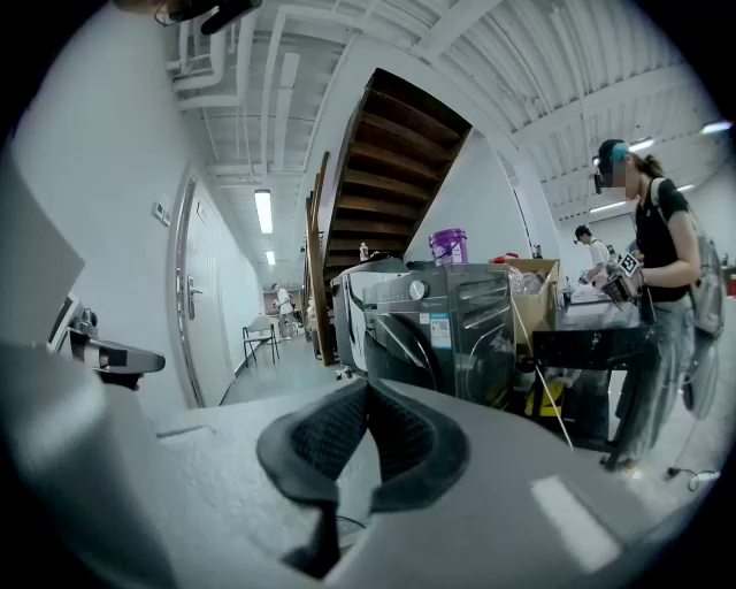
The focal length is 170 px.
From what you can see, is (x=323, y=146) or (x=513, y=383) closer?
(x=513, y=383)

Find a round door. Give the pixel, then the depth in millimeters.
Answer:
(405, 339), 576 millimeters

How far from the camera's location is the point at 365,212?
1.91 meters

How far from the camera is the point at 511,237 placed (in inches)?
53.40

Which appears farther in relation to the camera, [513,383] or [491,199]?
[491,199]

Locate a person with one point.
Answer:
(656, 254)

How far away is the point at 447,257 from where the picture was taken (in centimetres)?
66.5

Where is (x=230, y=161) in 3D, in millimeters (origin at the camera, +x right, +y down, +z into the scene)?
(-1408, -1342, 1207)

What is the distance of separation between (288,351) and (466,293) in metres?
3.45

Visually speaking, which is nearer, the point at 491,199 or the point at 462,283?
the point at 462,283

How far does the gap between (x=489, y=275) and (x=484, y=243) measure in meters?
1.31

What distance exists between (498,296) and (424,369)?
1.422 ft

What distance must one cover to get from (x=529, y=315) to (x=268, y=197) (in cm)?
273.0

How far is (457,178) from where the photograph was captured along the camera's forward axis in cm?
167.4

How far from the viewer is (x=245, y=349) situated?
92.27 inches

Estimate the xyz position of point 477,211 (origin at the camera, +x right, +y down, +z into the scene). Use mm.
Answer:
(1146, -890, 1575)

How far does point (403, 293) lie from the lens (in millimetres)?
629

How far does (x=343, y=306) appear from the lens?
1436mm

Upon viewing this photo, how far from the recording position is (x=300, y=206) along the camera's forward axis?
255.5 centimetres

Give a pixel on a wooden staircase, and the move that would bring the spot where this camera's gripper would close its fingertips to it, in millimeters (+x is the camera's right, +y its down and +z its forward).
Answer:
[380,162], offset (105, -1359, 1372)
